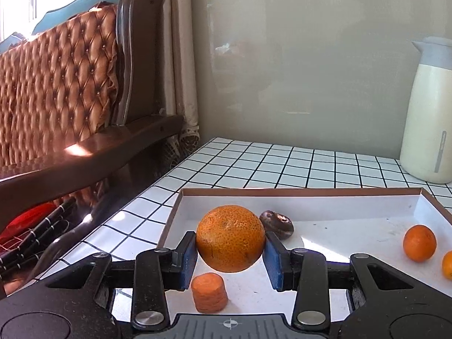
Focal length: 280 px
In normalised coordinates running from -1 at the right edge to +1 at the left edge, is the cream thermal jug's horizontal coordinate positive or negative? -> negative
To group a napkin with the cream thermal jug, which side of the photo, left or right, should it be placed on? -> right
